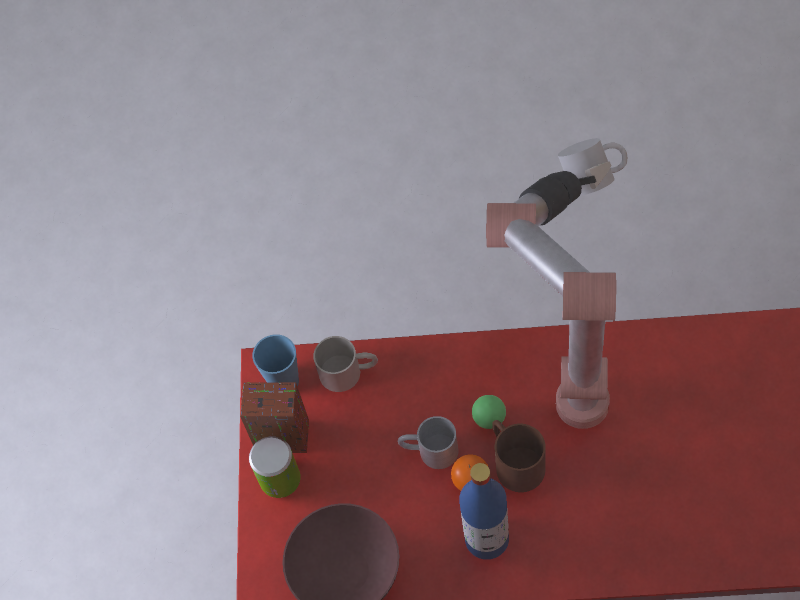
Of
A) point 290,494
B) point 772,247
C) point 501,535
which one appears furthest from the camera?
point 772,247

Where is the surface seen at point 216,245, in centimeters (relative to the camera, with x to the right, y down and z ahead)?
(-48.2, -14.3, 377.3)

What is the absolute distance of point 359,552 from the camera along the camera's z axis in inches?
97.47

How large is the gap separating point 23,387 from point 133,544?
0.531 metres

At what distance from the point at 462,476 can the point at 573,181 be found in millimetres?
538

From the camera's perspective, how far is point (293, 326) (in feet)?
11.928

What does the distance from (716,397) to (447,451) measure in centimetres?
49.6

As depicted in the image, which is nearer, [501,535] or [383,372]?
[501,535]

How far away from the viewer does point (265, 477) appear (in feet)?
8.055

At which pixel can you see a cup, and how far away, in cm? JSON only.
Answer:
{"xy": [276, 359], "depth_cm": 263.2}

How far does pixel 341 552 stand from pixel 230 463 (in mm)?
1037

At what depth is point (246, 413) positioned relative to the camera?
2.449 metres

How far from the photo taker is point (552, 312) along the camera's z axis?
359.0 centimetres

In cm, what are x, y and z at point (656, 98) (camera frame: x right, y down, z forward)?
(69.2, -54.4, 387.7)

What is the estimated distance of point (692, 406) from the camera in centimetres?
255.7

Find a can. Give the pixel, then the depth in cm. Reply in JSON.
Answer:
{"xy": [275, 467], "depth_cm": 245.1}

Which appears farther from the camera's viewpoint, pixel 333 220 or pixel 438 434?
pixel 333 220

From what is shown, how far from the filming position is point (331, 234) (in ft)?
12.331

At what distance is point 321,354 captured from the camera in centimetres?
262.8
